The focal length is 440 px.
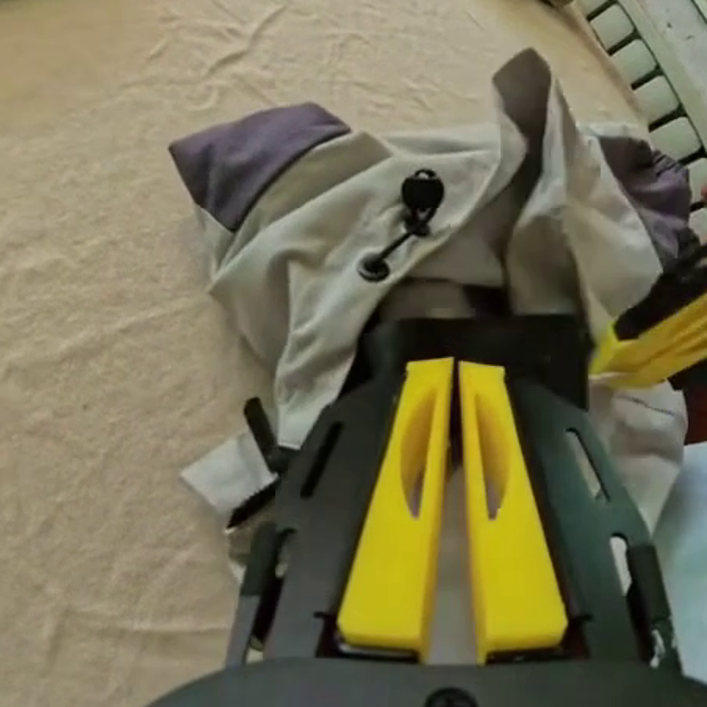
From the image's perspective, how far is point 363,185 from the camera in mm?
183

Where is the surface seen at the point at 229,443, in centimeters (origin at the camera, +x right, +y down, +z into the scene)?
(-6.2, 4.3, 21.5)

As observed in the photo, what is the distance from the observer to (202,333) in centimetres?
22.7

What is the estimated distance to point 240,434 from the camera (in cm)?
22.0

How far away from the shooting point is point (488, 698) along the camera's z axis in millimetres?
43

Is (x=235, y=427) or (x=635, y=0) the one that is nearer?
(x=235, y=427)

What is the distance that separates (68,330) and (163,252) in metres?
0.064

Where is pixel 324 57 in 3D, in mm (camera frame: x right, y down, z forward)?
(-35, -237, 314)

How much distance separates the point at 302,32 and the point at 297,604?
0.388m

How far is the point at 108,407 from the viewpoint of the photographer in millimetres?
197

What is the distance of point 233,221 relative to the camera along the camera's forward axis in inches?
7.74

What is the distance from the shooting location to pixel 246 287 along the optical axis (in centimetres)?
19.6

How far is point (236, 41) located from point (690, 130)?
1216 millimetres

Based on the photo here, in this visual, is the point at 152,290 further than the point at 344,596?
Yes

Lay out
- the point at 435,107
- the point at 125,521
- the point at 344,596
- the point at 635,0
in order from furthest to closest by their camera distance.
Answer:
the point at 635,0
the point at 435,107
the point at 125,521
the point at 344,596

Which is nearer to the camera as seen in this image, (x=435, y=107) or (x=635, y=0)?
(x=435, y=107)

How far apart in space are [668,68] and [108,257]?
4.546 ft

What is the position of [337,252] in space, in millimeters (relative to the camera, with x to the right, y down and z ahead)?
(-8, -43, 187)

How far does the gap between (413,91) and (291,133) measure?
22.7cm

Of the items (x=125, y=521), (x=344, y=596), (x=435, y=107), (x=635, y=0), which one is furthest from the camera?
(x=635, y=0)

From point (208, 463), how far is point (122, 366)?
62mm

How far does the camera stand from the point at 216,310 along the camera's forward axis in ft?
0.765

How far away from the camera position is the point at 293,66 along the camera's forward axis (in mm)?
296
